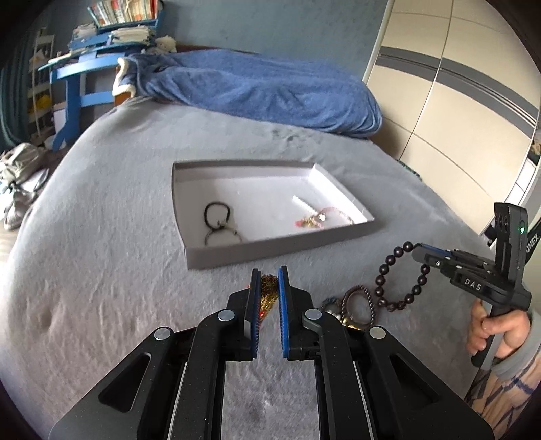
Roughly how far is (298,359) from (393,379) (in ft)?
0.122

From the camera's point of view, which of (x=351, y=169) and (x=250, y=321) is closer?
(x=250, y=321)

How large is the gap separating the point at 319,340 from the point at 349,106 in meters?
1.117

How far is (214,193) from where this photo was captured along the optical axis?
1.062 feet

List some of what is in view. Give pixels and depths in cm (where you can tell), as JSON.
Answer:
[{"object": "grey shallow box", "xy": [271, 250], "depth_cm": 24.0}, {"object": "blue desk", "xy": [74, 88]}, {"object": "grey blanket", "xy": [101, 237], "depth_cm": 19.5}, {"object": "wardrobe", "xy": [456, 102]}, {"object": "black cord bracelet", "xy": [218, 220]}, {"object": "rolled blue blanket", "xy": [257, 91], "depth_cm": 81.4}]

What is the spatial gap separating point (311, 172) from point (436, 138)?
4.447ft

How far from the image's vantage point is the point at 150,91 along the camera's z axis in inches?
25.62

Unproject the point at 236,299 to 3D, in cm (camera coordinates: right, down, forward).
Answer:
(-1.6, 3.7, 9.5)

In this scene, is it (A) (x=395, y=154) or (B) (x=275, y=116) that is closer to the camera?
(B) (x=275, y=116)

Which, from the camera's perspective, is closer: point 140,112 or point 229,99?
point 140,112

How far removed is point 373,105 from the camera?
0.944 metres

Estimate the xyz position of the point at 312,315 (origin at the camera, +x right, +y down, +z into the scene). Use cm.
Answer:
(1.7, 3.7, 7.7)

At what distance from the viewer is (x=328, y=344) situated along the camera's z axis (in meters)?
0.061

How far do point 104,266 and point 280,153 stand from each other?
0.473 m

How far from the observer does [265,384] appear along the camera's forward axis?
0.139 m

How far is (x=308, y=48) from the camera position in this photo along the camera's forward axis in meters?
1.313

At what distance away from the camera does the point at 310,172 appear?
1.451ft

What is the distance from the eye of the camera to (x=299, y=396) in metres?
0.134
